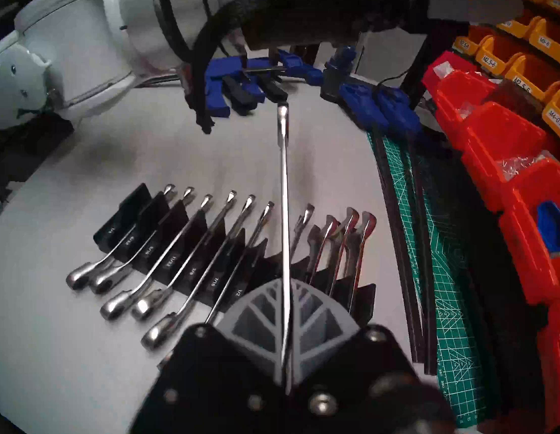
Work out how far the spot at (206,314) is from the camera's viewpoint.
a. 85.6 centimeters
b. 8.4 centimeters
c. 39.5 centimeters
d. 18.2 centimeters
d. 18.2 centimeters
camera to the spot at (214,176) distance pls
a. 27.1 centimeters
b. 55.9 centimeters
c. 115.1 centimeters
a. 27.1 centimeters
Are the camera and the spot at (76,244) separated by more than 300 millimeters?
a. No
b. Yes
a. No
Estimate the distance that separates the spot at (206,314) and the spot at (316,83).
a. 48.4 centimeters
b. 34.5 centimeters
a. 48.4 centimeters
